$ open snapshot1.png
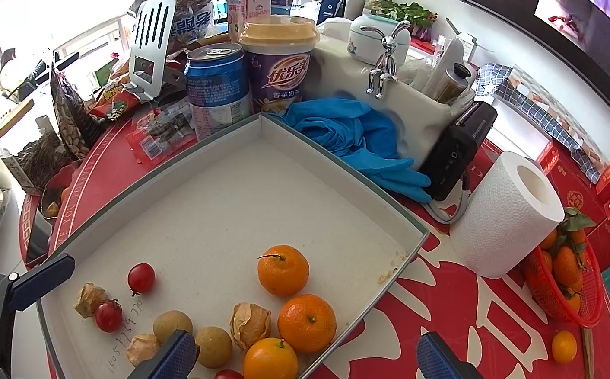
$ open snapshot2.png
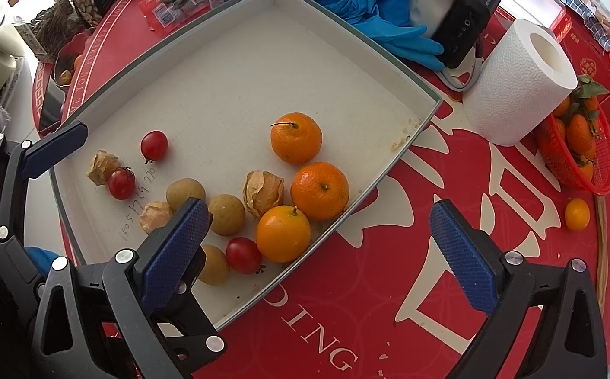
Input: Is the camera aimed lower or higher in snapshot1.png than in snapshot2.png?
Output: higher
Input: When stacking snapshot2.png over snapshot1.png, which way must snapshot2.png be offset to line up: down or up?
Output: down
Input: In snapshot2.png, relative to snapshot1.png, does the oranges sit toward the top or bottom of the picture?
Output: top
